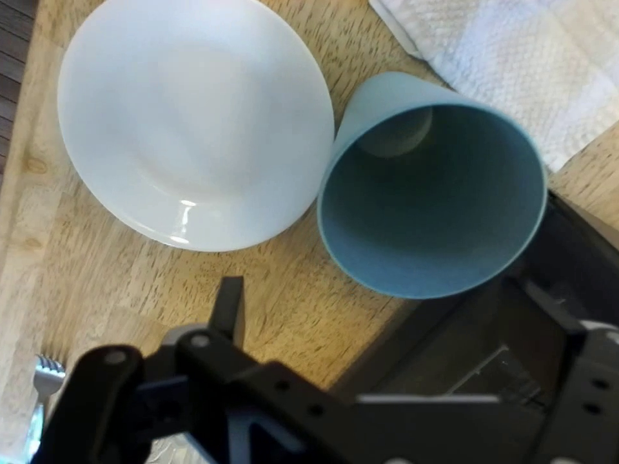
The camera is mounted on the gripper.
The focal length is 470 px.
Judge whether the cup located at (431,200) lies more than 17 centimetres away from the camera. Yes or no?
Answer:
Yes
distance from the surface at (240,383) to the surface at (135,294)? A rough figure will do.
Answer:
32 centimetres
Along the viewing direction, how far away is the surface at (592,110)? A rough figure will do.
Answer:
30 centimetres
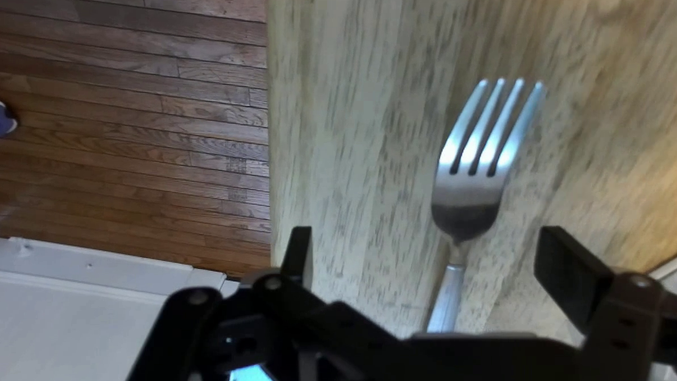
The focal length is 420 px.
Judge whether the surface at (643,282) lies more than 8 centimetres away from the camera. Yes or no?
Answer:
Yes
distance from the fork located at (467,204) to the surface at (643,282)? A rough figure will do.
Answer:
6 centimetres
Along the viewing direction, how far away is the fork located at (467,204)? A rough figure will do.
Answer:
16 centimetres
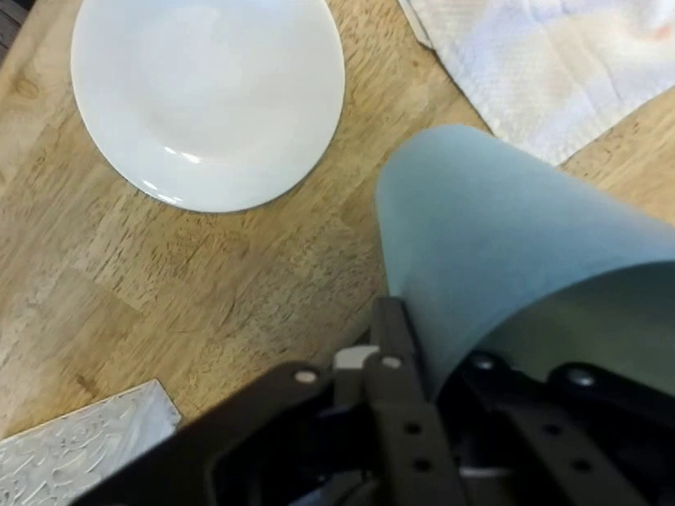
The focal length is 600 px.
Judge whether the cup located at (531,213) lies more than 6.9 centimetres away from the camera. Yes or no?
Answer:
Yes
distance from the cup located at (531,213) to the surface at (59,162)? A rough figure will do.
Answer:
36 centimetres
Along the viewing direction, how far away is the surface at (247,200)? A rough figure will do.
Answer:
41 centimetres
